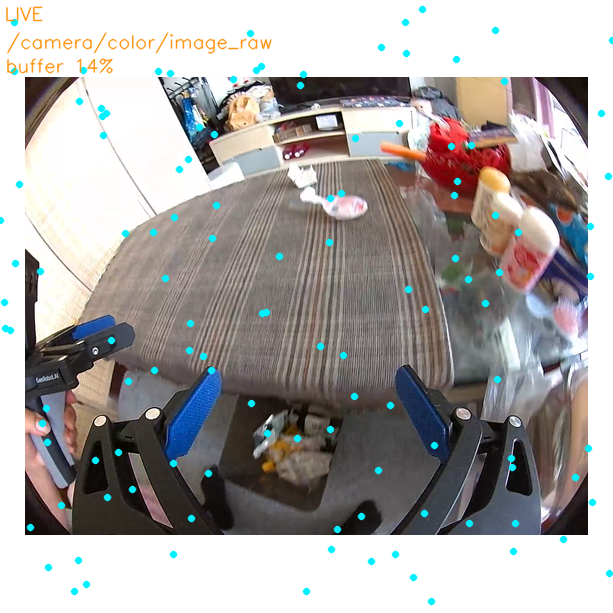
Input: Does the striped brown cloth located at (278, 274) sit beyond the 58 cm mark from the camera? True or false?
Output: False
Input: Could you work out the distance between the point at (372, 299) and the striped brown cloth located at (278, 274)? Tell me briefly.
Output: ~12 cm
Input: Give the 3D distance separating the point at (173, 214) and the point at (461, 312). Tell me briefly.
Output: Straight line: 79 cm.
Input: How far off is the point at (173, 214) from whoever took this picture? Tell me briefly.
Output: Estimated at 56 cm.
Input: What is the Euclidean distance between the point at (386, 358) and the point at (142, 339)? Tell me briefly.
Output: Around 36 cm.
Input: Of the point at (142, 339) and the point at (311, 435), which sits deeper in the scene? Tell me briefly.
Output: That's the point at (311, 435).
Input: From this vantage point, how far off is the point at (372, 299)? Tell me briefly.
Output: The depth is 23 cm.
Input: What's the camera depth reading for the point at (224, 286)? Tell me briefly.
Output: 30 cm or so.
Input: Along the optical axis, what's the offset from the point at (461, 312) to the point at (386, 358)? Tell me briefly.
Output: Estimated -8 cm.
